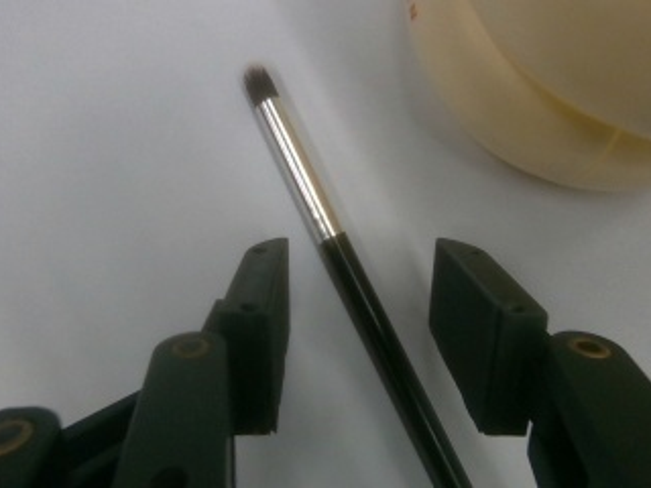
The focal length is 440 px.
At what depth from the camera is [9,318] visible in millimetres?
121

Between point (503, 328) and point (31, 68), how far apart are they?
145mm

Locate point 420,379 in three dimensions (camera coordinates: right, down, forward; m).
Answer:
(0.026, 0.037, 0.120)

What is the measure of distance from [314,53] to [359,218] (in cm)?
5.1

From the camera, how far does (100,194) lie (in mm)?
125

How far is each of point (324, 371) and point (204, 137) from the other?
0.074 m

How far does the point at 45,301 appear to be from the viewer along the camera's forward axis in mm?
122

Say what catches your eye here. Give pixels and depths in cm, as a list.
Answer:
- holder [603,92]: 7.7 cm
- thin brush [298,153]: 12.6 cm

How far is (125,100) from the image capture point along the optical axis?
12.8 cm

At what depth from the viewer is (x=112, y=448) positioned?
6.1 cm

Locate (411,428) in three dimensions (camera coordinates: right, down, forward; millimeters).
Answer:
(23, 48, 116)

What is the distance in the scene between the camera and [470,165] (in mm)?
127

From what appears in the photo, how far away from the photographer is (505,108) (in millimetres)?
99

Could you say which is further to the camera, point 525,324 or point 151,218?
point 151,218

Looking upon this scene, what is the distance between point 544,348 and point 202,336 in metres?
0.054

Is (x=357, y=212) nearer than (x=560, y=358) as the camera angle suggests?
No

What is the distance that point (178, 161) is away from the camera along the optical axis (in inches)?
4.97

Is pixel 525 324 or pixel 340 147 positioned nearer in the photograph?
pixel 525 324
